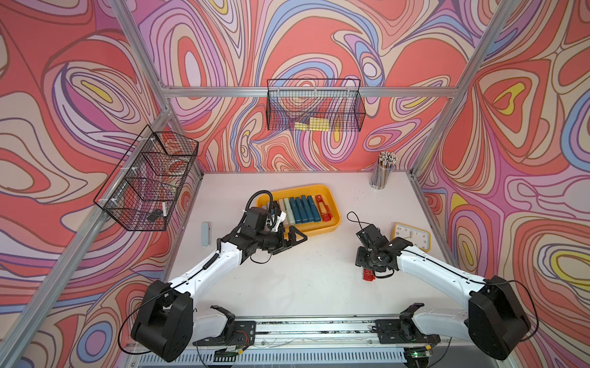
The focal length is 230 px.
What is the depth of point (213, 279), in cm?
50.5
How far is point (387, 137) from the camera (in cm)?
111.9
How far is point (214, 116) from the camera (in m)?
1.015
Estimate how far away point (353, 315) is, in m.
0.806
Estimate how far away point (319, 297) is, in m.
0.827
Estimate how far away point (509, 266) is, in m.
0.705
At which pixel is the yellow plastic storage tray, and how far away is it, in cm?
(329, 193), 105.5 cm
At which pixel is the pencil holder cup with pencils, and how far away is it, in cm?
(387, 160), 102.6 cm
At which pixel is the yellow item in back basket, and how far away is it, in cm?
(320, 124), 94.0 cm
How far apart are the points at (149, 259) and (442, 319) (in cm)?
96.5
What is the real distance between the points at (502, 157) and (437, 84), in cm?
38.7
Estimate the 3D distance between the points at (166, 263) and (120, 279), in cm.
24.1
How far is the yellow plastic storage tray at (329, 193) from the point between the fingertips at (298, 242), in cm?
34.3
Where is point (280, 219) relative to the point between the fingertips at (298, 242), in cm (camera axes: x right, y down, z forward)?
-6.5, -8.5, -2.1
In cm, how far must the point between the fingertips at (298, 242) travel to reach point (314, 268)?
16.6
